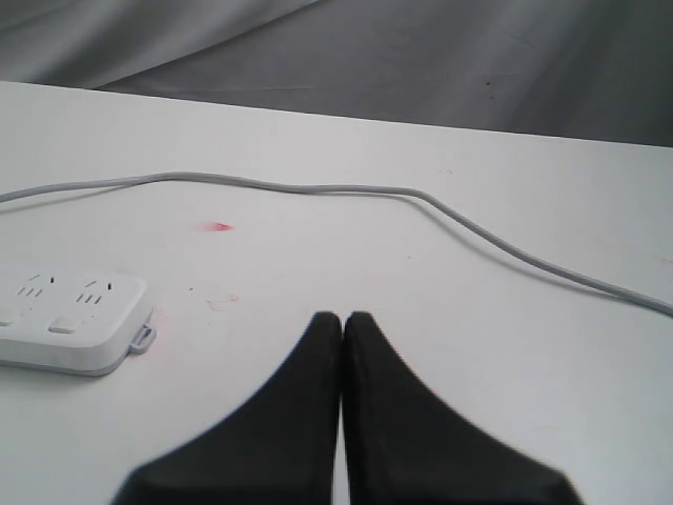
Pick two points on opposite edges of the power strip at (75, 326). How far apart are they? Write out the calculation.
Physical span: about 7.0 cm
Endpoints: (71, 372), (80, 271)
Span in the image = sqrt((80 - 71)^2 + (372 - 271)^2) = 101 px
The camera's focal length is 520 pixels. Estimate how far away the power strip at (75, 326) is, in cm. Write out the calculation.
Depth = focal length * physical span / span in the image = 520 * 7.0 / 101 = 36.0 cm
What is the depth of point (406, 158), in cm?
60.6
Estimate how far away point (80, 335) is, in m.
0.328
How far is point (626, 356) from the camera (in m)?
0.363
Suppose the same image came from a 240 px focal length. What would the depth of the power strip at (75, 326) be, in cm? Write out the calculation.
Depth = focal length * physical span / span in the image = 240 * 7.0 / 101 = 16.6 cm
